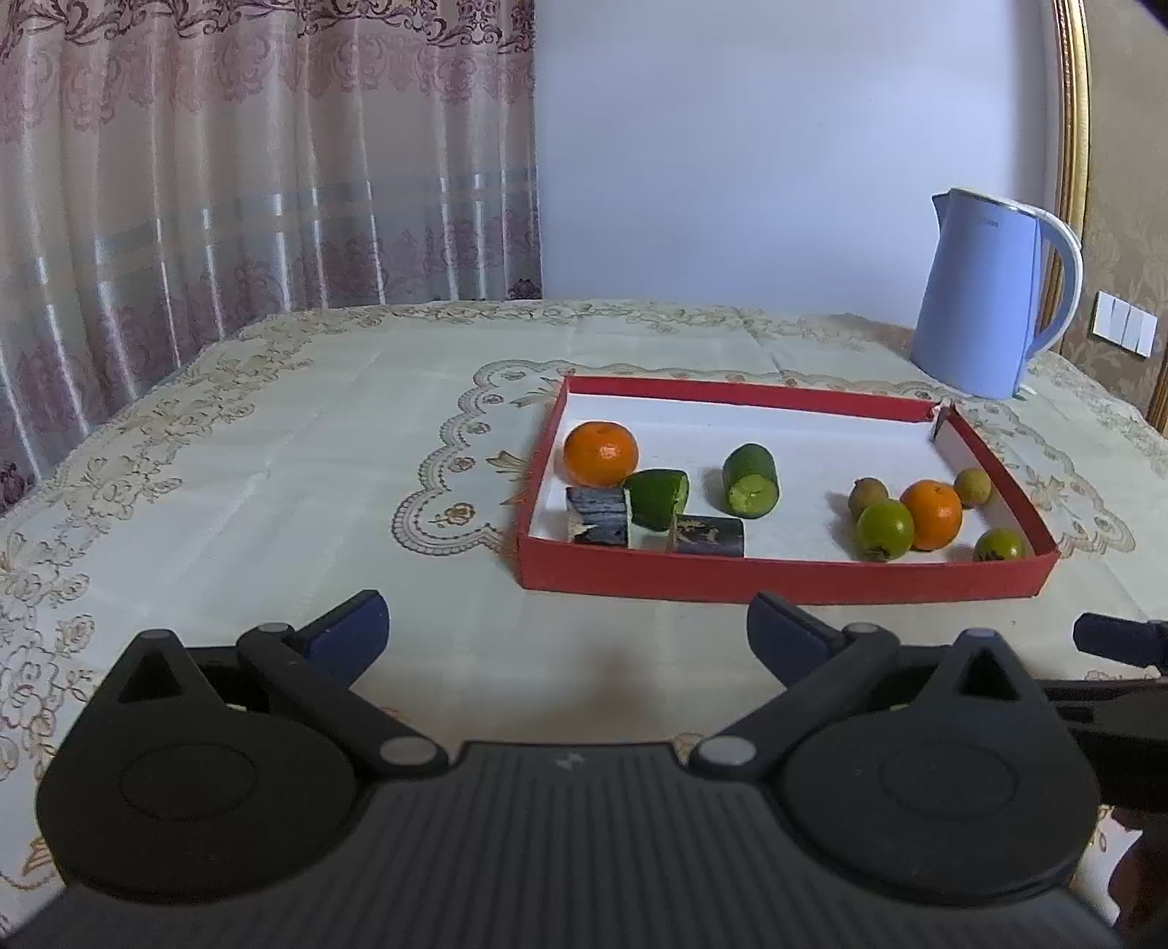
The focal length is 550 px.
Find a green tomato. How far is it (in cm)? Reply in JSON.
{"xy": [885, 522], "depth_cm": 25.7}
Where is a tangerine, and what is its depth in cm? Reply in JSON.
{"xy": [602, 452], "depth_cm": 31.6}
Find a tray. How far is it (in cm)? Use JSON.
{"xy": [825, 439], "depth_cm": 37.9}
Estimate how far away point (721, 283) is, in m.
1.170
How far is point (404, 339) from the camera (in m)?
0.569
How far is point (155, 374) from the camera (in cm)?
63.3
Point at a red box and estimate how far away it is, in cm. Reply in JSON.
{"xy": [549, 565], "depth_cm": 24.7}
